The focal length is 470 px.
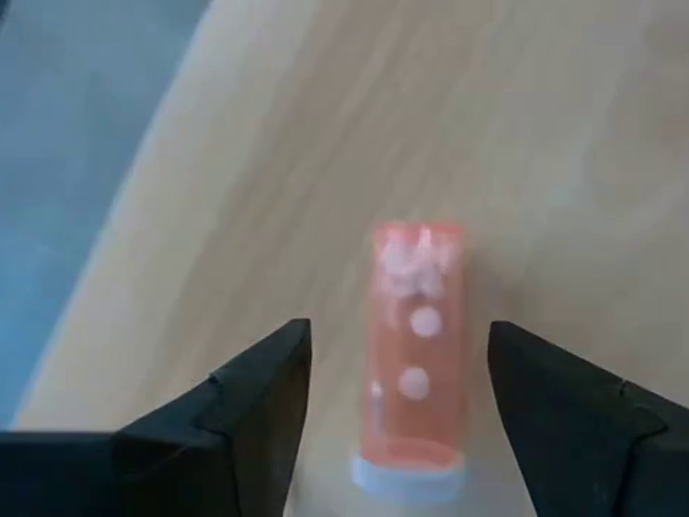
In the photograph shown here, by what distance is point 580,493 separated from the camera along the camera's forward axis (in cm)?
7.0

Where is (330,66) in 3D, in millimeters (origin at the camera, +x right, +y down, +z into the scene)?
(-4, -54, 131)

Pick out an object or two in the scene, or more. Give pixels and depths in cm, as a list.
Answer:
- pink-red medicine bottle [414,359]: 11.6 cm

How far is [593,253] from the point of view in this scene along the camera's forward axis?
11.6cm

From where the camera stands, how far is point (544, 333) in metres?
0.118

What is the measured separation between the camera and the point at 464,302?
122mm

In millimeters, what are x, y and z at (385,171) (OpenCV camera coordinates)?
(11, -24, 127)

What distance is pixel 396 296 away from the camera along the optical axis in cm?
11.9

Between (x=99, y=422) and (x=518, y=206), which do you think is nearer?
(x=518, y=206)

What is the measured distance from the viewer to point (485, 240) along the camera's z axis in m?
0.122

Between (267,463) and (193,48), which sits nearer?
(267,463)

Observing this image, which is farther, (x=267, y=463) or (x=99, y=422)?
(x=99, y=422)

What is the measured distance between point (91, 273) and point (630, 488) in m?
0.144

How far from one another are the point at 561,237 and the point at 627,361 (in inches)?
1.39

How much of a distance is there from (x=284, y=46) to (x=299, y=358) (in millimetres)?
92

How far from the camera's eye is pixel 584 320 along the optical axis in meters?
0.116

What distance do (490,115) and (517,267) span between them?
0.041m

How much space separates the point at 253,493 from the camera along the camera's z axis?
0.065 metres
